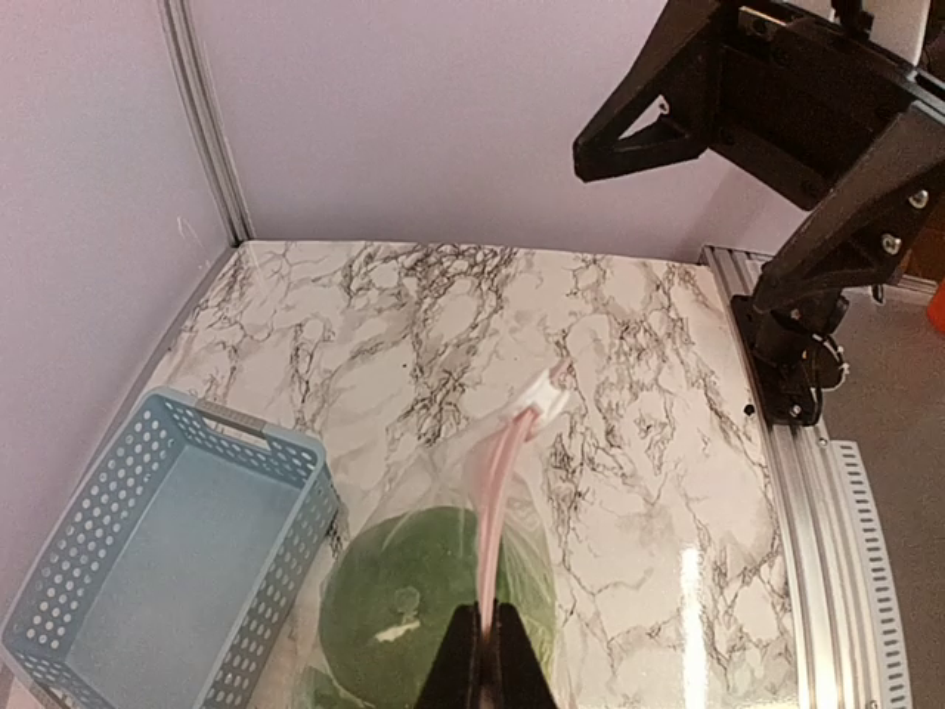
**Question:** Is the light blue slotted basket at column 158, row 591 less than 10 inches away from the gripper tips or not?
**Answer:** No.

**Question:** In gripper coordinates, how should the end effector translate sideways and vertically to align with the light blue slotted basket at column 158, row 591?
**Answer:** 11.5 inches to the left; 9.5 inches down.

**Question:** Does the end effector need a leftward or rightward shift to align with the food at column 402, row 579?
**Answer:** left

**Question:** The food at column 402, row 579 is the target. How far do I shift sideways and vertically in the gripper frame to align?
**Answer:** 1.0 inches to the left; 1.2 inches down.

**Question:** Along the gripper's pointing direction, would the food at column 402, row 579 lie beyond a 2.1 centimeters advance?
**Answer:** Yes.

